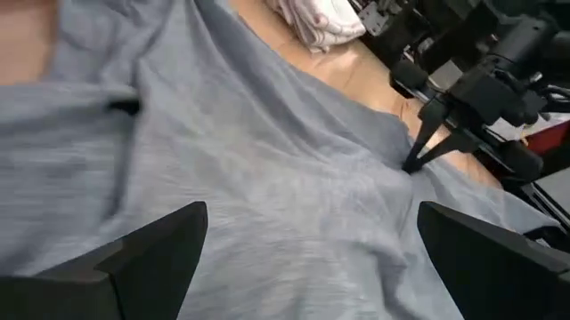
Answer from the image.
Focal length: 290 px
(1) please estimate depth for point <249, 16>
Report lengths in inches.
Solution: 13.3in
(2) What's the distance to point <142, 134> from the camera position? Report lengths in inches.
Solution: 7.1in
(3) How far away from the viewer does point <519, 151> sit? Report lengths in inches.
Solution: 12.2in
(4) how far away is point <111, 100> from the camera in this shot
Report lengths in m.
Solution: 0.181m
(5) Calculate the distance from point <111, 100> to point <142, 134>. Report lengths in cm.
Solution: 3.0cm
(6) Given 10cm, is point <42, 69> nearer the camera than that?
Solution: no
